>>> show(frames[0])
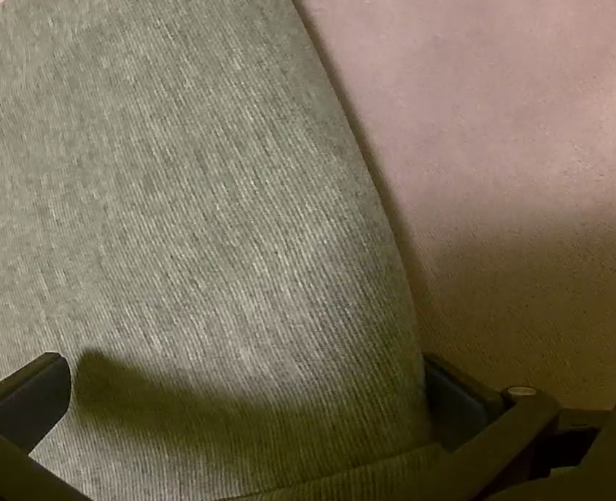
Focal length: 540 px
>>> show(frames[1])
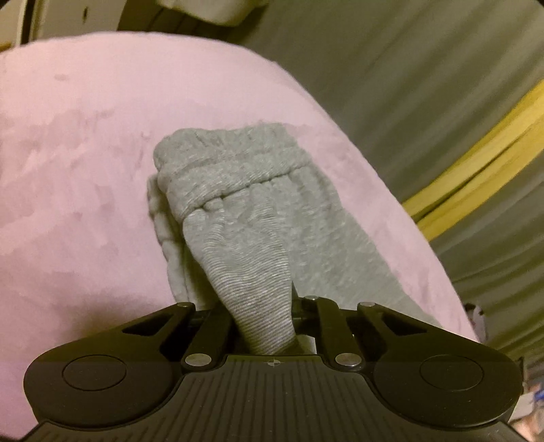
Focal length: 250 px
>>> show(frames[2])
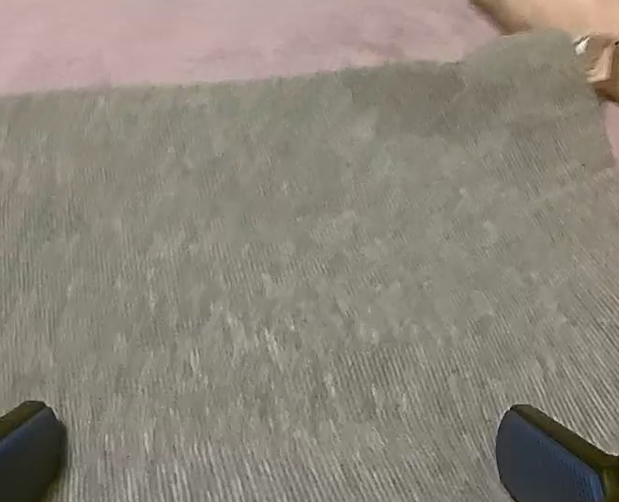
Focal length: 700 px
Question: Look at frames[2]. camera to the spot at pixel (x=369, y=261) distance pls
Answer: 187 mm

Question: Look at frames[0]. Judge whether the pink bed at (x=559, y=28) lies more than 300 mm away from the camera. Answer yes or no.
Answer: no

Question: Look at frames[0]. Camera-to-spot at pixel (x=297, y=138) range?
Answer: 152 mm

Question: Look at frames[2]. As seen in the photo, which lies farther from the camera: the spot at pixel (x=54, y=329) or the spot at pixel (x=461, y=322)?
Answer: the spot at pixel (x=461, y=322)

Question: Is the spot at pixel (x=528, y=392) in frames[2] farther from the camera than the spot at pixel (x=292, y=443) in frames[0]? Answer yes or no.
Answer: yes

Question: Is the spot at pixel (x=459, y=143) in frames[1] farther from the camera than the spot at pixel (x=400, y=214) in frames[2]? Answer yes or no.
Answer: yes

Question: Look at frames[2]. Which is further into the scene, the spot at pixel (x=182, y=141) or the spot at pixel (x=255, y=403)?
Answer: the spot at pixel (x=182, y=141)

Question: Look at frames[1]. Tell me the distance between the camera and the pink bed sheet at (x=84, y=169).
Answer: 139 mm

